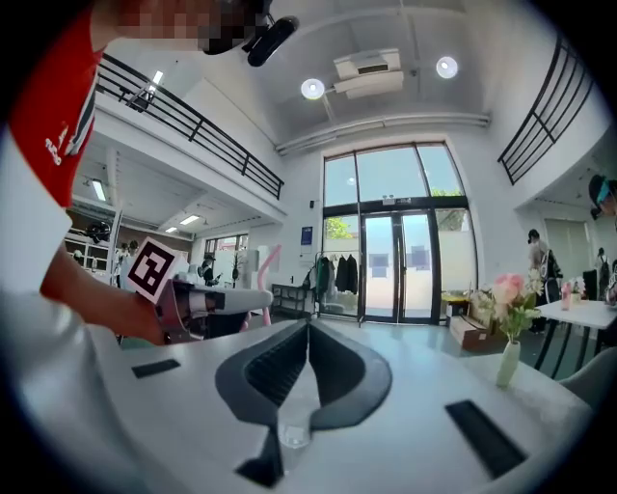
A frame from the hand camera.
The distance from the camera to the spot at <441, 304> comes out to 2.23 metres.
Of the spot at <420, 260> and the spot at <327, 152>, the camera is farther from the spot at <327, 152>.
The actual distance between the spot at <283, 142> and the spot at <327, 172> is close to 1.76 metres.
Measured point to point, the spot at <420, 260> and the spot at <327, 152> are 3.62 metres apart.
The scene depth at the spot at <274, 124> is 3.49 metres.
A straight line from the spot at <274, 124> to the spot at <441, 304> would be 6.18 metres long.
The spot at <283, 142> is at a depth of 3.92 metres.
From the viewpoint of this photo, the spot at <309, 119> is 3.60 metres away.
